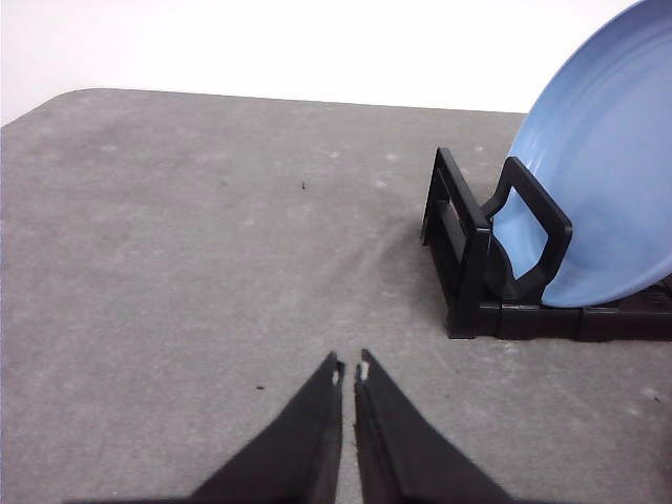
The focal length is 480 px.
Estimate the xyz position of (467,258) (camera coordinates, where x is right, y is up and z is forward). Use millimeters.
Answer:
(66, -4, 268)

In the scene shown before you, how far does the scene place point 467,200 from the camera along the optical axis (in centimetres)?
27.8

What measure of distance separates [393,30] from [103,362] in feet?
1.84

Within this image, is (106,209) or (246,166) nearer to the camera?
(106,209)

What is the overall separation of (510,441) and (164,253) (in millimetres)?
267

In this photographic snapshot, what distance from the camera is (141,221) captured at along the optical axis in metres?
0.40

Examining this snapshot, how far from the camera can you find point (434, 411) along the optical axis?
25.2cm

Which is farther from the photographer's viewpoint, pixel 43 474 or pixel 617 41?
pixel 617 41

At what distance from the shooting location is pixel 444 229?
33.9 cm

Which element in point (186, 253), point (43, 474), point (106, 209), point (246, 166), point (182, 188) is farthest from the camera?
point (246, 166)

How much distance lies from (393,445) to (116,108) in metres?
0.67

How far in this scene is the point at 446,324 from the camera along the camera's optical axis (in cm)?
31.0

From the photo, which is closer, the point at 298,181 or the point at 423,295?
the point at 423,295

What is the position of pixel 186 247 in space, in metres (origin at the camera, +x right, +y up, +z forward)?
(-0.126, 0.003, 0.368)

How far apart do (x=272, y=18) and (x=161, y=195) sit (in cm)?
34.0

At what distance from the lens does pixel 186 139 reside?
55.1 cm

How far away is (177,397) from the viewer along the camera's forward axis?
251 millimetres

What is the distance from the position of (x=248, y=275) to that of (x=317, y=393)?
9.98 inches

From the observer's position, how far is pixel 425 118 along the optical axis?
67.0 cm

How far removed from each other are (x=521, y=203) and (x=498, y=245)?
1.84 inches

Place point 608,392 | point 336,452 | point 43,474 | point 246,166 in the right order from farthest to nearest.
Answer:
point 246,166 > point 608,392 > point 43,474 > point 336,452

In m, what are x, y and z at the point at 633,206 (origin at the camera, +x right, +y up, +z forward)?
(0.175, 0.028, 0.296)

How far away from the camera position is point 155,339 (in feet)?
0.94
